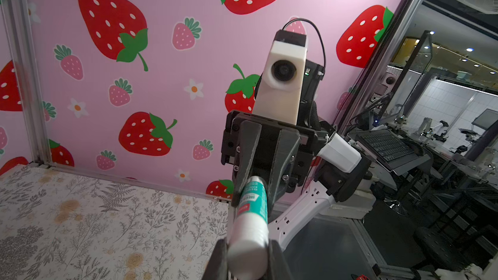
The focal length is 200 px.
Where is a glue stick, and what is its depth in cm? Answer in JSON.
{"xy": [249, 237], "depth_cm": 7.9}
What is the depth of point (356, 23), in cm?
58.1
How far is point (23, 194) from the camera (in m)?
0.569
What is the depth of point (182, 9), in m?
0.538
